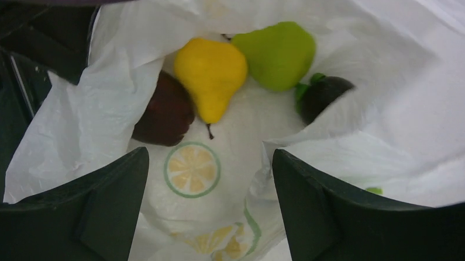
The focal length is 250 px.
Give the pixel coordinates of the green pear. -> (276, 54)
Can you tell me the distance from the gripper's fingers to the lemon-slice logo (centimeters)? Roughly is fine. -> My estimate: 15 centimetres.
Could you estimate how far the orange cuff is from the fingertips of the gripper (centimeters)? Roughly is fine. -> No orange cuff in view, so I can't say.
How far forward along the approach axis does the yellow pear sit relative to the gripper's fingertips (centimeters)? Roughly is fine. -> About 12 centimetres, forward only.
